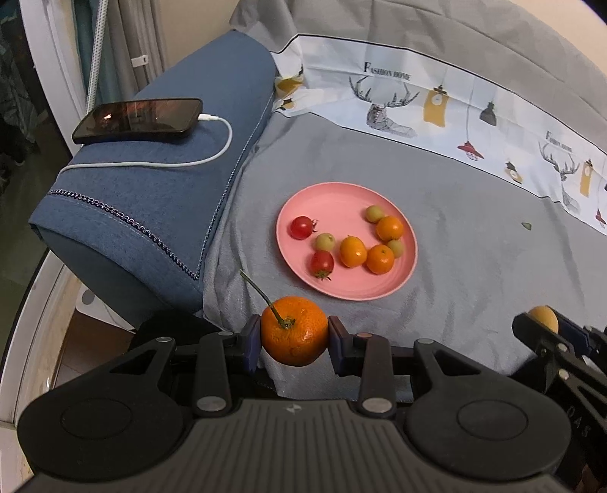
Pick the nearer of point 378,376 and point 303,358. Tell me briefly.
Should be point 378,376.

Give me the range from the camera to point 387,119. Use inches. Round it. Tell me briefly.
It's about 23 inches away.

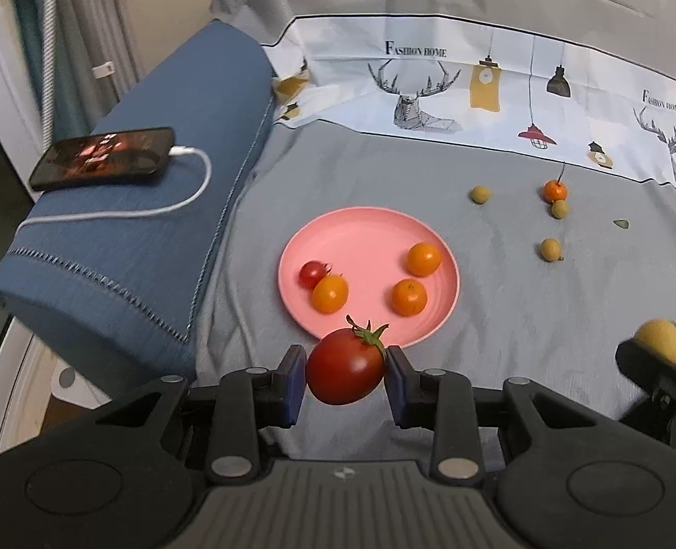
Pick the nearer of point 264,212 and point 611,360. Tell me briefly.
Should be point 611,360.

Give me the range from the camera to point 282,6. Use inches. Round it. Tell me briefly.
It's about 22 inches away.

